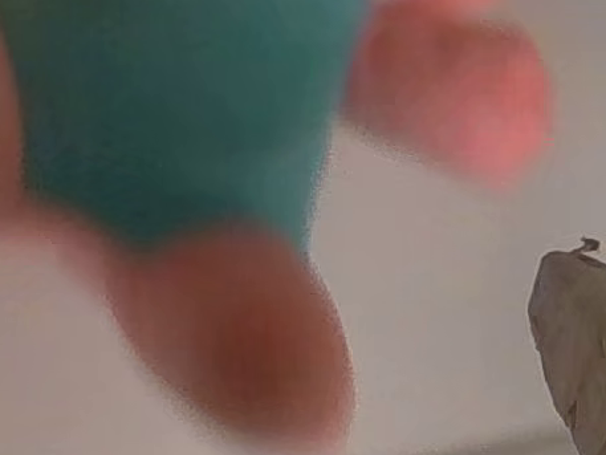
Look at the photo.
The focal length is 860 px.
distance camera the point at <454, 399>
[cm] Answer in a sentence.
=> It's roughly 31.2 centimetres from the lens.
Depth of the point at <19, 346> from the viewer? [cm] Tell me briefly.
=> 24.1 centimetres or so.
Check whether the distance from the camera to the point at <110, 431> is below 20 centimetres. Answer yes or no.
=> No
Give me the depth of the point at <455, 348>. [cm] Answer in a sentence.
=> The point at <455, 348> sits about 31.2 centimetres away.
